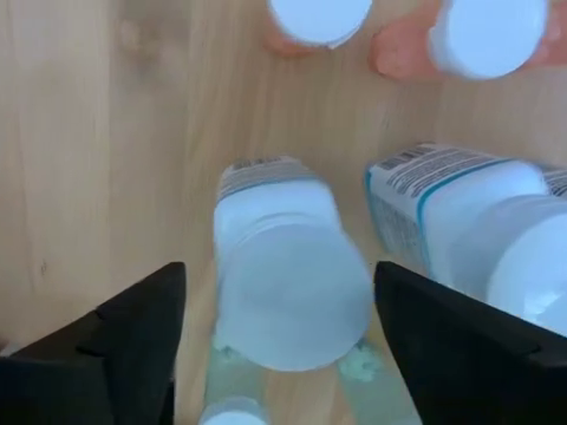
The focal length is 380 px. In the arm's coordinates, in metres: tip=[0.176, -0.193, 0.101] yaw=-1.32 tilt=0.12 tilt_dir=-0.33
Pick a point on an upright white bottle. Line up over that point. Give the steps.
Upright white bottle: pixel (289, 274)
Going straight down, the gripper lands at: (278, 282)
Error right in the picture ≈ 0.001 m
Error up in the picture ≈ 0.008 m
Picture right, in the arm's axes = (cos(yaw), sin(yaw)) = (cos(-1.32), sin(-1.32)) = (0.248, -0.969)
Picture up, in the arm's axes = (-sin(yaw), cos(yaw)) = (0.969, 0.248)
Move = error right × picture right + error up × picture up = 0.001 × (0.248, -0.969) + 0.008 × (0.969, 0.248) = (0.008, 0.001) m
Target = tip + move = (0.176, -0.193) + (0.008, 0.001) = (0.184, -0.192) m
Length of the move = √(0.008² + 0.001²) = 0.008 m
Lined up already (within 0.02 m)? 0.008 < 0.02, so yes
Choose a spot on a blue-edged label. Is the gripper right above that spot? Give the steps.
Blue-edged label: pixel (430, 175)
Going straight down, the gripper lands at: (278, 282)
Error right in the picture ≈ 0.054 m
Error up in the picture ≈ 0.027 m
Picture right, in the arm's axes = (cos(yaw), sin(yaw)) = (cos(-1.32), sin(-1.32)) = (0.248, -0.969)
Picture up, in the arm's axes = (-sin(yaw), cos(yaw)) = (0.969, 0.248)
Move = error right × picture right + error up × picture up = 0.054 × (0.248, -0.969) + 0.027 × (0.969, 0.248) = (0.040, -0.046) m
Target = tip + move = (0.176, -0.193) + (0.040, -0.046) = (0.216, -0.239) m
Length of the move = √(0.040² + (-0.046)²) = 0.061 m
Lined up (within 0.02 m)? 0.061 ≥ 0.02, so no
